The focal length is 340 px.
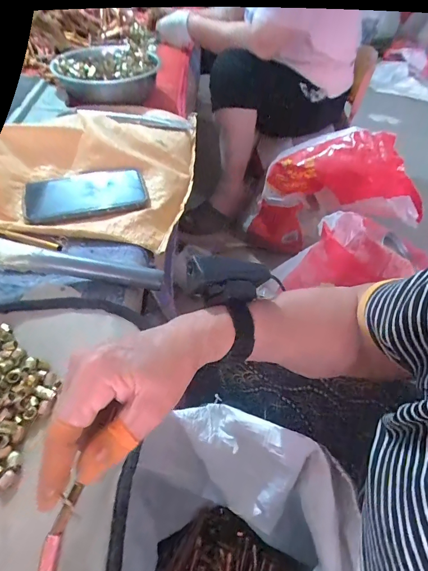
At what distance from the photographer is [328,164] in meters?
0.785

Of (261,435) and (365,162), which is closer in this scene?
(261,435)

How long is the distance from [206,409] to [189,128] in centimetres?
48.2

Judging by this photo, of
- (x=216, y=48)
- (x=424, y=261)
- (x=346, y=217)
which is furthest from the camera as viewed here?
(x=216, y=48)

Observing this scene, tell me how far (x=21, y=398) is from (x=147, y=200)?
0.296 metres

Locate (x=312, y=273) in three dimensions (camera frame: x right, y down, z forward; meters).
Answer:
(0.177, -0.022, 0.610)

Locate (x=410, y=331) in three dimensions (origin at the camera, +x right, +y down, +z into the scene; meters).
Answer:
(0.159, 0.037, 0.274)

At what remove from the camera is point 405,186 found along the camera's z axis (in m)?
0.814

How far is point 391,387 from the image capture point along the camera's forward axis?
35.8cm

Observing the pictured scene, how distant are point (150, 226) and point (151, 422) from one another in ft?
1.008

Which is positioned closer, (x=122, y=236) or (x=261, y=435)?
(x=261, y=435)

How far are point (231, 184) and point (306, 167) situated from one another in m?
0.370

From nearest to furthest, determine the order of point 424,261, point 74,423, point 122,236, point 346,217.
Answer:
point 74,423 → point 122,236 → point 346,217 → point 424,261

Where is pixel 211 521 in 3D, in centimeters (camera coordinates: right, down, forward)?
(-0.4, 34.9, 50.1)

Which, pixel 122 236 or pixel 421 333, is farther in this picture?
pixel 122 236

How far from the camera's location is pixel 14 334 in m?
0.336

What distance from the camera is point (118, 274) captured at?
1.248 ft

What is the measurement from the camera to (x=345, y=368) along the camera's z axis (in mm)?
344

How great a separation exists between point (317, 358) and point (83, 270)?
0.870 ft

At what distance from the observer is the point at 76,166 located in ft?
1.670

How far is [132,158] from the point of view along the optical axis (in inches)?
20.09

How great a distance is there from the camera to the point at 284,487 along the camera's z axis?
13.83 inches

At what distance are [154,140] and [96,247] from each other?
9.35 inches
